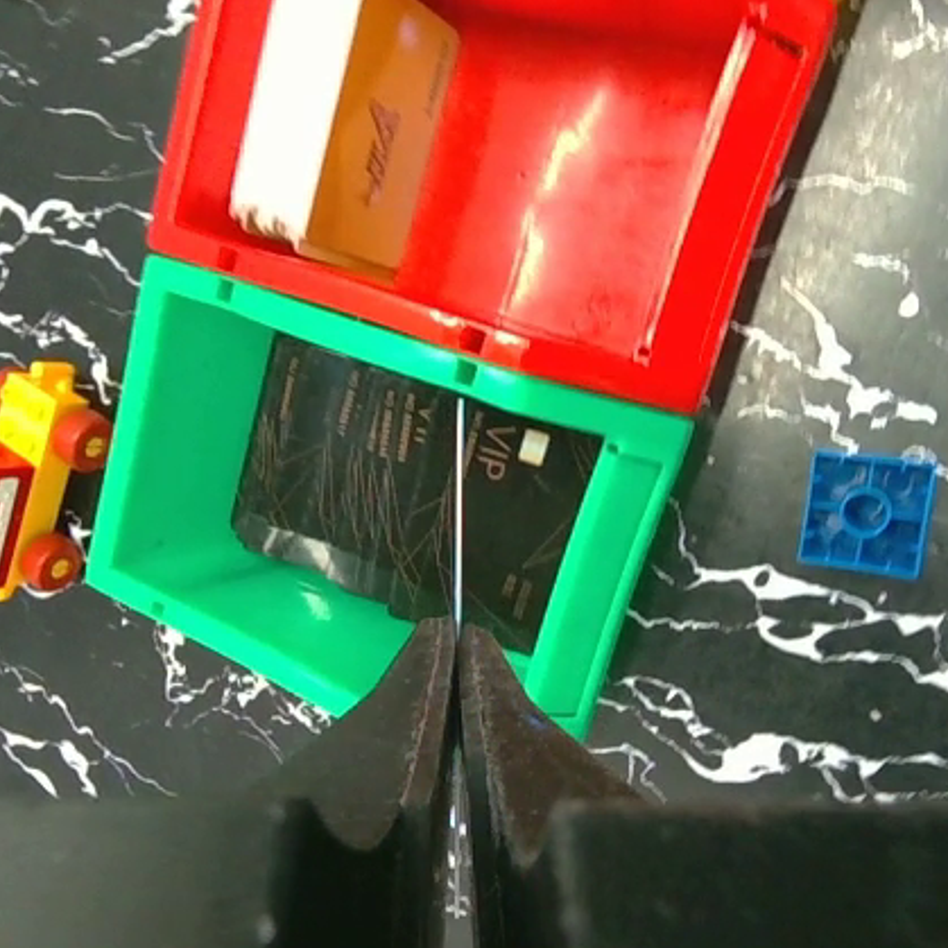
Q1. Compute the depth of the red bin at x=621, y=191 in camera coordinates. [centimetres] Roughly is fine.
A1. About 30 cm.

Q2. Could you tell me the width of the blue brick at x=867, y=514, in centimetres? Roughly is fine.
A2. About 3 cm.

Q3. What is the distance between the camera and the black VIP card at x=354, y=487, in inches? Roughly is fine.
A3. About 13 in.

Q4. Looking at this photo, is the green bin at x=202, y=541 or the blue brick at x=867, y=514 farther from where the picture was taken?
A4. The green bin.

